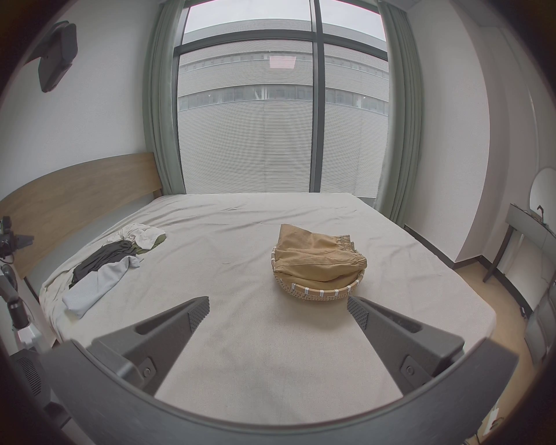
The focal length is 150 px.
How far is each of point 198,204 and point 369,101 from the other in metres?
1.789

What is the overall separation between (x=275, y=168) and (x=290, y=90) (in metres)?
0.772

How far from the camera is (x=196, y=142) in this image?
4.223 ft

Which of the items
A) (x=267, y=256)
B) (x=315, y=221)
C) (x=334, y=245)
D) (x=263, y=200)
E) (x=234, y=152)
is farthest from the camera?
(x=234, y=152)

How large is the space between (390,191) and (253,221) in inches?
53.75

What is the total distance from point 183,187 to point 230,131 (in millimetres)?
737

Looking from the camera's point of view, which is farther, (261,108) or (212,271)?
(261,108)

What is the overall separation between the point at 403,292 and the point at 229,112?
172.1 centimetres

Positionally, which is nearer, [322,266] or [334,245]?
[322,266]

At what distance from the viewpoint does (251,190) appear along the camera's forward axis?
4.897ft

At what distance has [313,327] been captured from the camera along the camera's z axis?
29.0 centimetres

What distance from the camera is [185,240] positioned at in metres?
0.622

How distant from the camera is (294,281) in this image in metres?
0.317

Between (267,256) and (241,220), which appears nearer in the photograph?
(267,256)

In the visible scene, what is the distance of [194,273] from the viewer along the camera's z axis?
17.71 inches

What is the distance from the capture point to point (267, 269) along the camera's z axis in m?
0.467

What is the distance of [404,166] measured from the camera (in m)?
1.125

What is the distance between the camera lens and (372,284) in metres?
0.387

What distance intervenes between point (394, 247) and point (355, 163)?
3.393 feet

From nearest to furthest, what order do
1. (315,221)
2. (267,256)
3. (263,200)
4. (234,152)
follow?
(267,256) → (315,221) → (263,200) → (234,152)

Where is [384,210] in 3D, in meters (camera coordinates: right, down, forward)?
(1.100, -0.125, 1.330)

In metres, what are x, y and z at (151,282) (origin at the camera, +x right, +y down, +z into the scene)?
(-0.424, 0.200, 0.392)

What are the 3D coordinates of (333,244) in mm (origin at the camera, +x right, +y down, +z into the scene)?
(171, 66, 437)
